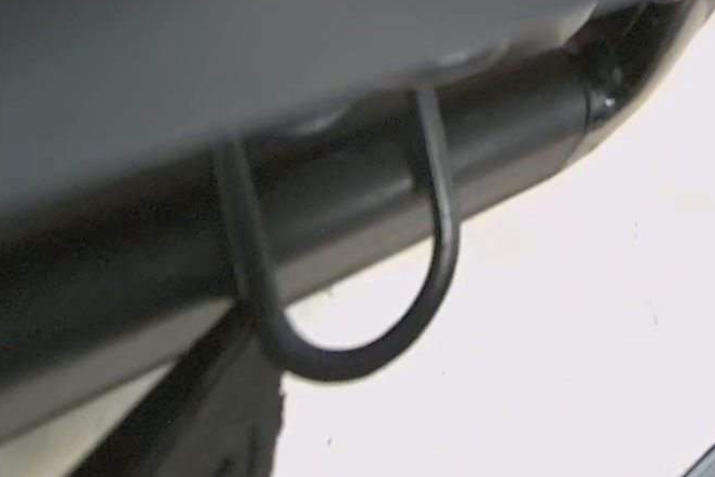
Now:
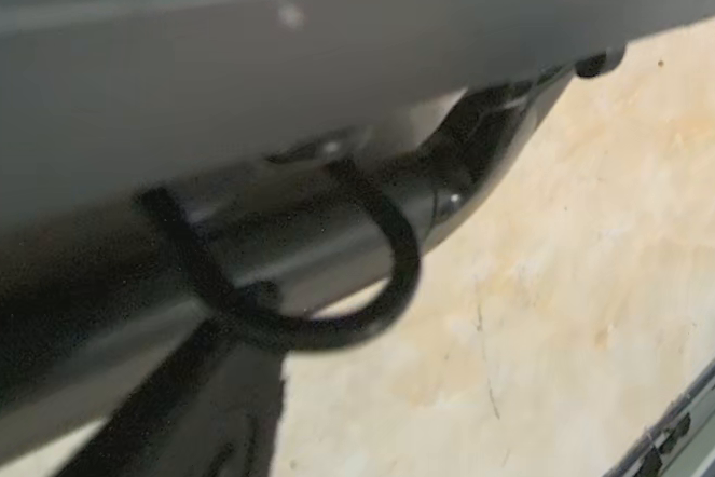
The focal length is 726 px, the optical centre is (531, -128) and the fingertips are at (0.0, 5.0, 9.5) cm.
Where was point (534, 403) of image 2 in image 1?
[690, 309]
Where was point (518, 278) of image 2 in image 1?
[681, 179]
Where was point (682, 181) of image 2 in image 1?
out of view
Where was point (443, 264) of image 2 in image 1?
[598, 168]
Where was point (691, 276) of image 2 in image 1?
out of view
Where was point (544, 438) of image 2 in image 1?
[705, 344]
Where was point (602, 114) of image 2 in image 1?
out of view
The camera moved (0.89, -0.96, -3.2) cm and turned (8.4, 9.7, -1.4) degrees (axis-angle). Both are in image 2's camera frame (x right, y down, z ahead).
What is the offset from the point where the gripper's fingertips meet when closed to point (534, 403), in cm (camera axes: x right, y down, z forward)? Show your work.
Match in image 1: (690, 309)
Lens distortion: small, but non-square pixels can throw off triangulation
Estimated depth ≈ 19.8 cm
Right of the camera ≈ 0.1 cm
Down from the camera ≈ 13.5 cm
From the fingertips = (right, down, depth) − fingertips = (0.1, 13.5, 19.8) − (0.0, 5.0, 9.5) = (0.1, 8.5, 10.3) cm
If I closed now, would that point be between the fingertips? no
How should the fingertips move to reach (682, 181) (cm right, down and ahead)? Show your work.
Match in image 1: out of view, so can't triangulate
Estimated depth ≈ 25.8 cm
Right of the camera ≈ 5.3 cm
Down from the camera ≈ 10.3 cm
From the fingertips = (right, down, depth) − fingertips = (5.3, 10.3, 25.8) − (0.0, 5.0, 9.5) = (5.3, 5.3, 16.3) cm
If I closed now, would that point be between the fingertips? no
